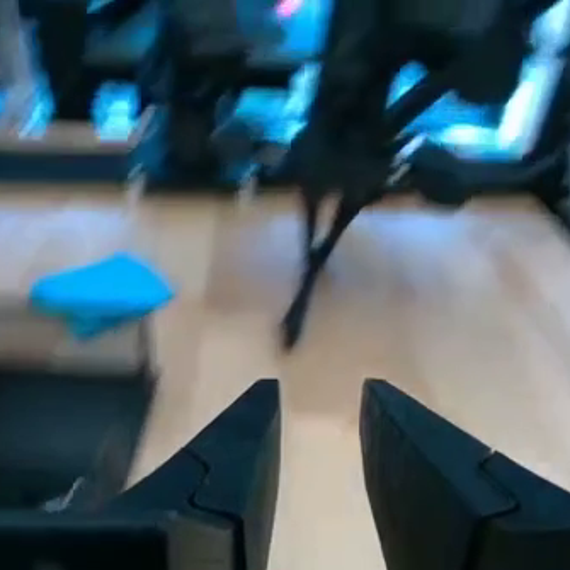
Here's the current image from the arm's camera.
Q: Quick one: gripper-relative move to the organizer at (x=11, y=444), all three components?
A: 14.5 centimeters to the left / 10.7 centimeters down / 14.8 centimeters forward
